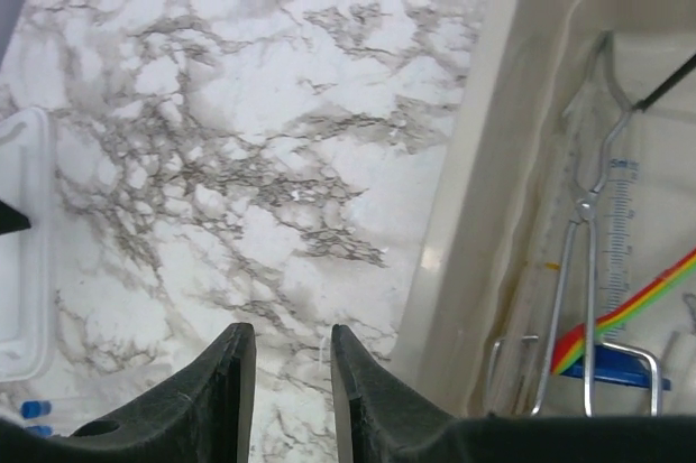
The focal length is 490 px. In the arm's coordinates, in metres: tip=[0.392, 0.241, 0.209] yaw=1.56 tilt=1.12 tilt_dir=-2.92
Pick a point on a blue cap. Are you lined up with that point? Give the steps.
Blue cap: pixel (37, 408)
Spot straight below the gripper: (430, 350)
Gap right in the picture ≈ -0.273 m
Gap up in the picture ≈ -0.038 m
Picture right, in the arm's axes = (cos(yaw), sin(yaw)) = (cos(1.56), sin(1.56)) = (0.011, 1.000)
Picture up, in the arm's axes = (-sin(yaw), cos(yaw)) = (-1.000, 0.011)
Move = gap right × picture right + gap up × picture up = -0.273 × (0.011, 1.000) + (-0.038) × (-1.000, 0.011) = (0.035, -0.273) m
Target = tip + move = (0.392, 0.241) + (0.035, -0.273) = (0.427, -0.032) m
Distance to move = √(0.035² + (-0.273)²) = 0.275 m
Lined up (within 0.02 m)? 0.275 ≥ 0.02, so no
